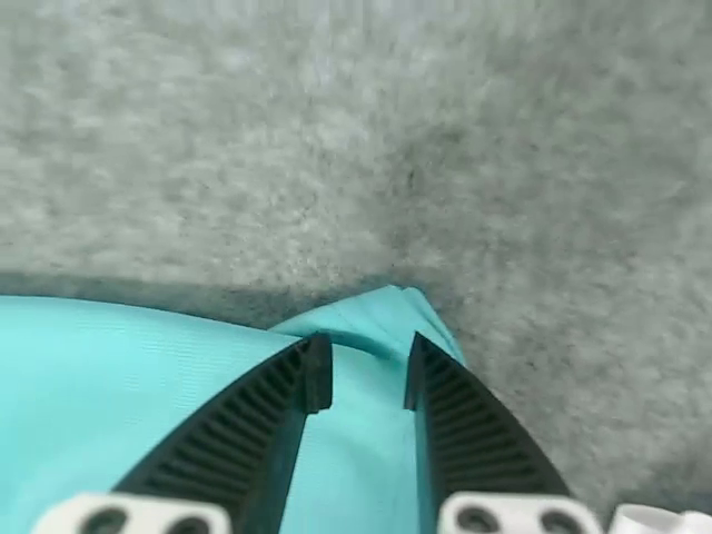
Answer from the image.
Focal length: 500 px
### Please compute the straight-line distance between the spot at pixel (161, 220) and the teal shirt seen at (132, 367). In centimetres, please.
4.4 cm

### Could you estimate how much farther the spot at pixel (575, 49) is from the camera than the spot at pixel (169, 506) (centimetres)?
7.0 cm

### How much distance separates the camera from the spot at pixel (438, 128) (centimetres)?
14.7 cm

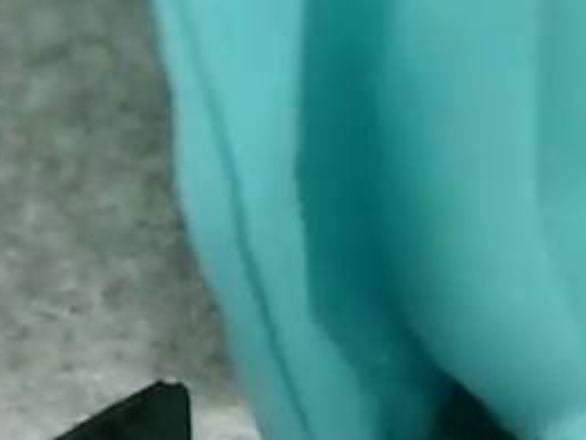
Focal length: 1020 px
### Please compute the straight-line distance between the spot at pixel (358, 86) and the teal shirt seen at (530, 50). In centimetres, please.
1.7 cm

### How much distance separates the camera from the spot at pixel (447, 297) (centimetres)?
11.4 cm

